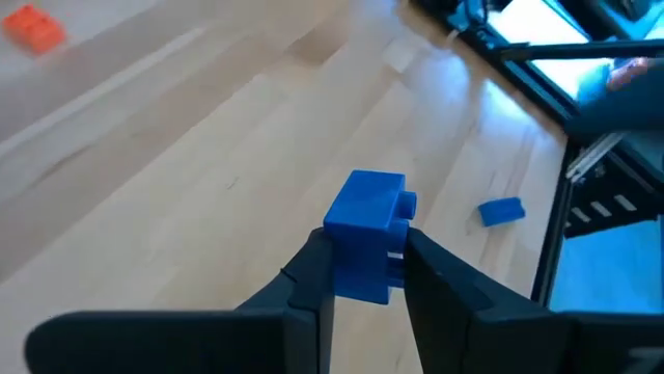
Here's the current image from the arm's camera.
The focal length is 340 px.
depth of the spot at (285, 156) Approximately 39.5 centimeters.
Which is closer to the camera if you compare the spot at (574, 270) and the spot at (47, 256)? The spot at (47, 256).
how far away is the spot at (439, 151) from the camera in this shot Approximately 50.1 centimeters.
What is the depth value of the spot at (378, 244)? Approximately 10.3 centimeters.
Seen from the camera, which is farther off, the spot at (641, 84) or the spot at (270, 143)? The spot at (641, 84).
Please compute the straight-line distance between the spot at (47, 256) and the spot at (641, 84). Approximately 84.2 centimeters.
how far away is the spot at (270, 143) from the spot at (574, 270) Approximately 188.3 centimeters.
